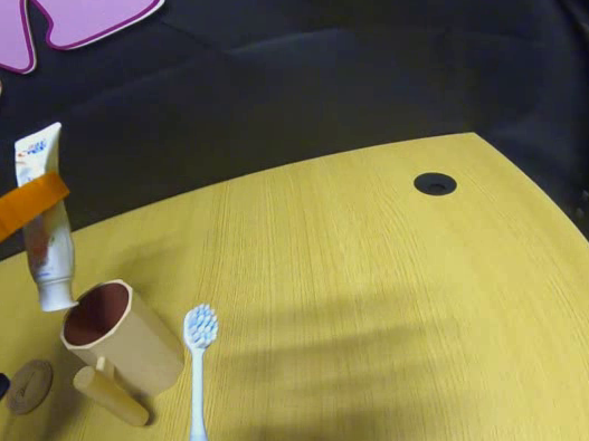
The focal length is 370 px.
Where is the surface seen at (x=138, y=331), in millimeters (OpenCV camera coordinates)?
(-122, 97, 251)

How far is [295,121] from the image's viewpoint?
0.494 meters

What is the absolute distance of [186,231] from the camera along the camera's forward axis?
496 mm

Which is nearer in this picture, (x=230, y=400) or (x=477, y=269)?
(x=230, y=400)

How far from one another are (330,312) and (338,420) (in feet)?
0.373

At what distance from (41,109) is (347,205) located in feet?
1.397

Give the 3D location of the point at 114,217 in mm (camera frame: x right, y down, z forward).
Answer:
(-315, -17, 586)

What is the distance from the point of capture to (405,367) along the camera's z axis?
0.828ft

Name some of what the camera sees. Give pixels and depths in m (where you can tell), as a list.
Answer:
- wooden desk (373, 336): 0.284 m
- beige cup (130, 334): 0.244 m
- toothpaste tube (44, 224): 0.214 m
- round brown coaster (29, 386): 0.305 m
- blue-white toothbrush (196, 392)

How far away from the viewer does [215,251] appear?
43.8 cm

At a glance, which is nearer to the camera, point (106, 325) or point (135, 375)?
point (135, 375)

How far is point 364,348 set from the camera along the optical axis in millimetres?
276

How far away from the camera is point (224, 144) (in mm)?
508

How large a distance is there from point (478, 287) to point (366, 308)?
112mm

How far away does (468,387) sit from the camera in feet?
0.732

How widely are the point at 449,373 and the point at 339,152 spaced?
395 mm

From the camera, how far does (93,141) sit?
44.9cm

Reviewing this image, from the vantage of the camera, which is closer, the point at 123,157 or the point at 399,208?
the point at 399,208
